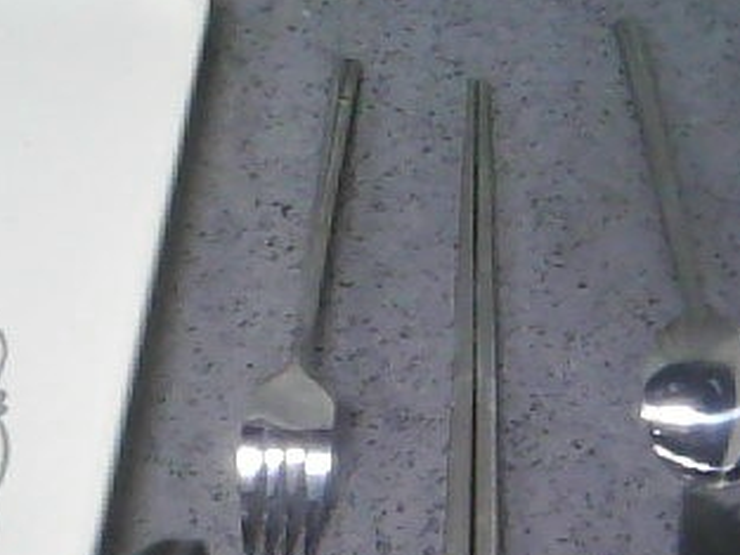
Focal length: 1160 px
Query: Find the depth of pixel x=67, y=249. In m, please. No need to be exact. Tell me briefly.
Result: Pixel x=67, y=249 sits 0.36 metres from the camera.
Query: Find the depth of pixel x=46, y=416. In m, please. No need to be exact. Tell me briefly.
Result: Pixel x=46, y=416 sits 0.32 metres from the camera.
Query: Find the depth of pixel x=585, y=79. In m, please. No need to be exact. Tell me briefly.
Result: Pixel x=585, y=79 sits 0.39 metres from the camera.
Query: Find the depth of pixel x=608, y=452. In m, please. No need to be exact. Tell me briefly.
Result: Pixel x=608, y=452 sits 0.31 metres from the camera.
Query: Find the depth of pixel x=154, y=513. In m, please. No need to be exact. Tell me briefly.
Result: Pixel x=154, y=513 sits 0.30 metres from the camera.
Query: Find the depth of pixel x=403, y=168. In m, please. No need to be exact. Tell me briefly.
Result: Pixel x=403, y=168 sits 0.37 metres from the camera.
